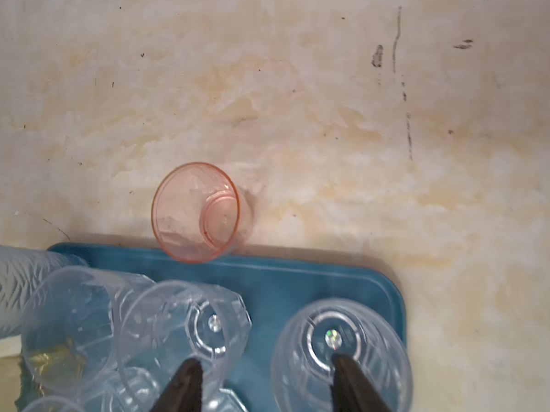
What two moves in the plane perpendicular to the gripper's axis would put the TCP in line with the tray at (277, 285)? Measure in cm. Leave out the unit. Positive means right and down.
(+1.2, +10.3)

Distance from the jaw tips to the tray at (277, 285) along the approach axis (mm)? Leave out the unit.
170

